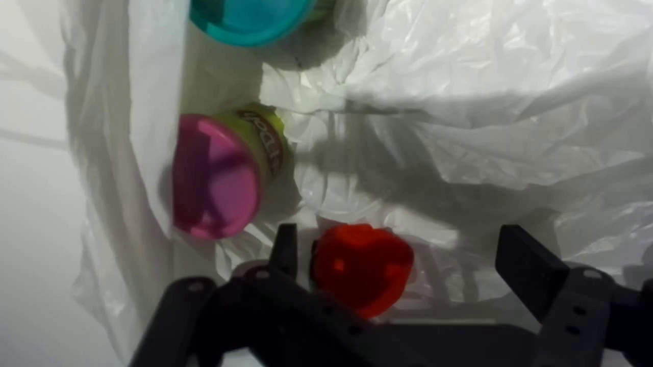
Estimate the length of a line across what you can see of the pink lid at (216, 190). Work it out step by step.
True size ≈ 4.7 cm
Opposite edges: (216, 121), (216, 238)
Size in the image = 238 - 121 = 117 px
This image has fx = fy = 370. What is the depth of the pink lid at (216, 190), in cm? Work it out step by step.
Depth = focal length × true size / size in the image = 370 × 4.7 / 117 = 14.9 cm
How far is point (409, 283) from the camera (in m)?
0.18
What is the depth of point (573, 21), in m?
0.13
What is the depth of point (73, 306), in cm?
31.1
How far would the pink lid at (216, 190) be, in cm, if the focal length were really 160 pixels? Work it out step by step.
Depth = focal length × true size / size in the image = 160 × 4.7 / 117 = 6.4 cm
